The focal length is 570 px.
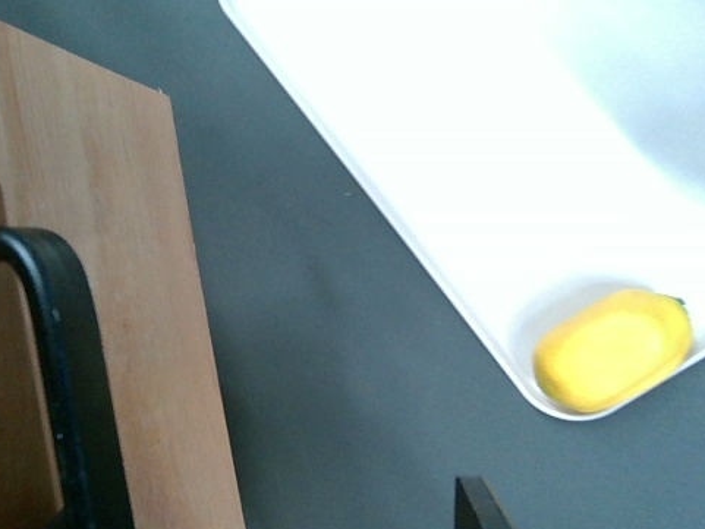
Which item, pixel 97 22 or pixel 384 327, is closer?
pixel 384 327

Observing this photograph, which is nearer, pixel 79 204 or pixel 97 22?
pixel 79 204

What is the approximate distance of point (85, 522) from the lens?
103mm

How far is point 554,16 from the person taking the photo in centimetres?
33.4

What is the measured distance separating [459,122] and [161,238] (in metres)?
0.21

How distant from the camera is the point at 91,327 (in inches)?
4.55

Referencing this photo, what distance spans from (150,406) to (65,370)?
0.08 m

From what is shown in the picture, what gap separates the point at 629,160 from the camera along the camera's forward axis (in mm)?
325

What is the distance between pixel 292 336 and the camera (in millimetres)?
390

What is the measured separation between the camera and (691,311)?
31.8cm

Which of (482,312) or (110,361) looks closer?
(110,361)

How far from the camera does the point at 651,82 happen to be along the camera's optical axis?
321 millimetres

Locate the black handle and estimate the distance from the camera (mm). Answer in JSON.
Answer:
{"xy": [65, 367], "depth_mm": 106}

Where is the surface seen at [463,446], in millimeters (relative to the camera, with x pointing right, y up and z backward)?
(70, -116, -357)

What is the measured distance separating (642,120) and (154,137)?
10.23 inches

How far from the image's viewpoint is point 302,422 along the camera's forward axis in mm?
390

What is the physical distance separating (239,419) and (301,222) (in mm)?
152

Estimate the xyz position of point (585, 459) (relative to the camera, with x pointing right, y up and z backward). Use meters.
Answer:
(0.138, -0.116, -0.336)
